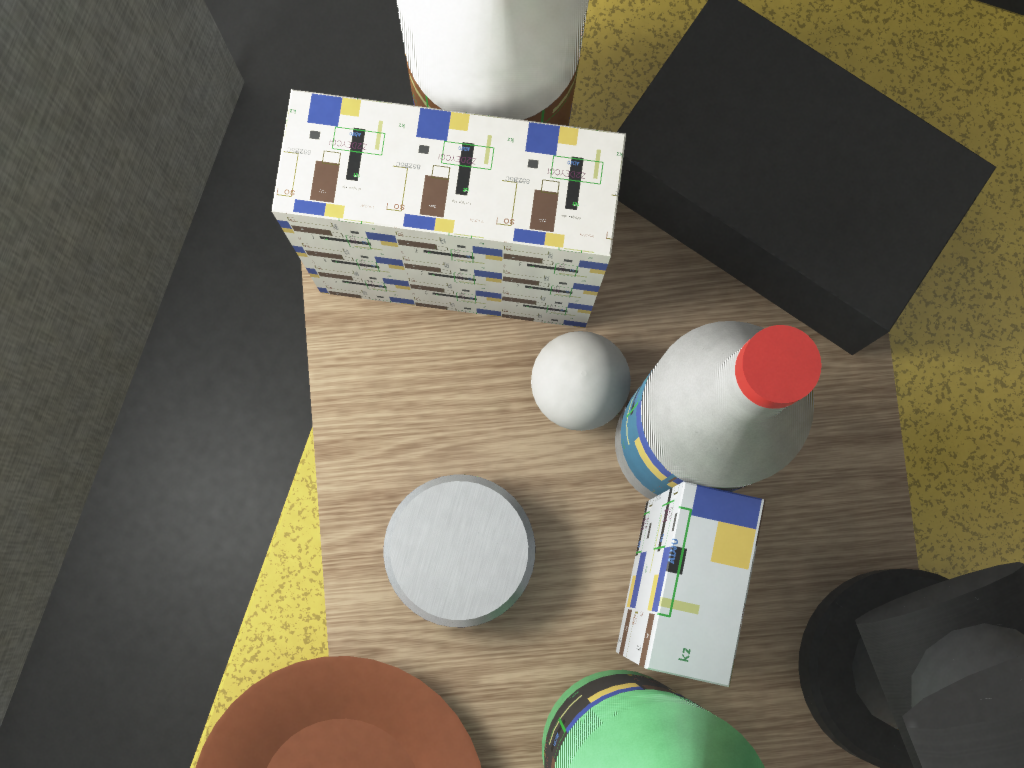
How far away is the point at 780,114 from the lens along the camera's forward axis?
2.557ft

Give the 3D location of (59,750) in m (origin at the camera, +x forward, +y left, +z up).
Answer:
(1.504, 0.479, -0.388)

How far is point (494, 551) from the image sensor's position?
0.79 metres

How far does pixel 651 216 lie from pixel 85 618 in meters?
0.94

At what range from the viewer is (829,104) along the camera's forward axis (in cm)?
78.1

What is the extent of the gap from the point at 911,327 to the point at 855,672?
210 millimetres

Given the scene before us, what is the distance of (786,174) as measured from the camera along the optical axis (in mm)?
775

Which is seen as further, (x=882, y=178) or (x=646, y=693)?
(x=882, y=178)

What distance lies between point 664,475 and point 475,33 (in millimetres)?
236

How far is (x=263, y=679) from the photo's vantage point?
0.80 meters

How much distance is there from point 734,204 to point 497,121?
168 mm

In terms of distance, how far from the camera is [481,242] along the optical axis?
2.182 feet

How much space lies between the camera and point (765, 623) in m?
0.82

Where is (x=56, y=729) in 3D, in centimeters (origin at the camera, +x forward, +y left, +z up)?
(150.7, 48.3, -36.7)

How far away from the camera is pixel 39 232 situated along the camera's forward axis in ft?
3.85

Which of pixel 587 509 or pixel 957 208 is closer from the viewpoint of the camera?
pixel 957 208

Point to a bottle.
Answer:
(720, 409)
